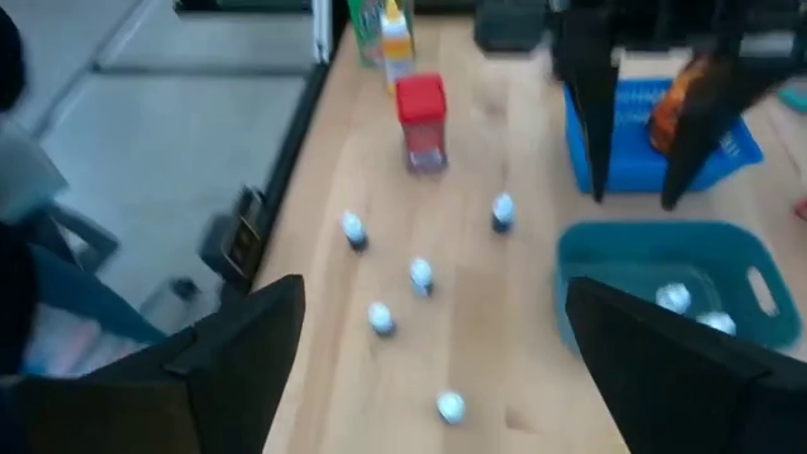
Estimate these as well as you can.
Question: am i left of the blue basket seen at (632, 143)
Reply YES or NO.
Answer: YES

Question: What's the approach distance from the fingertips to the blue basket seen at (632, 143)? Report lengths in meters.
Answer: approximately 0.351 m

